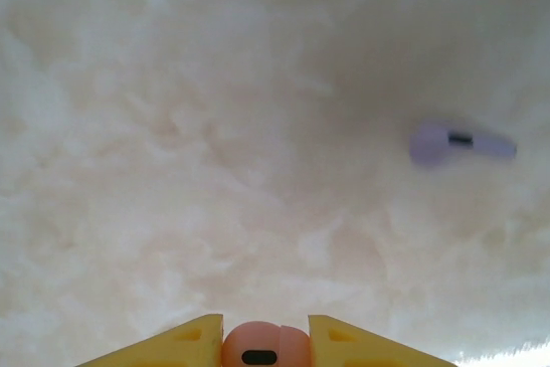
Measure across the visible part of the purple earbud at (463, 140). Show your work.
Actual size ≈ 3.0 cm
Edges: (410, 146), (502, 137)
Size in the image = √((502 − 410)² + (146 − 137)²) = 92 px
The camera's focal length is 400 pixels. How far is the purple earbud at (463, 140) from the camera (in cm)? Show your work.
Depth = focal length × actual size ÷ size in the image = 400 × 3.0 ÷ 92 = 13.0 cm
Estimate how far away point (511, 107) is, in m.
0.13
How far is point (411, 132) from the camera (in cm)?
14.3
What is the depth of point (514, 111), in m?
0.13
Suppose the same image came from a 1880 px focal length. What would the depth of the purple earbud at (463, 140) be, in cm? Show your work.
Depth = focal length × actual size ÷ size in the image = 1880 × 3.0 ÷ 92 = 61.3 cm
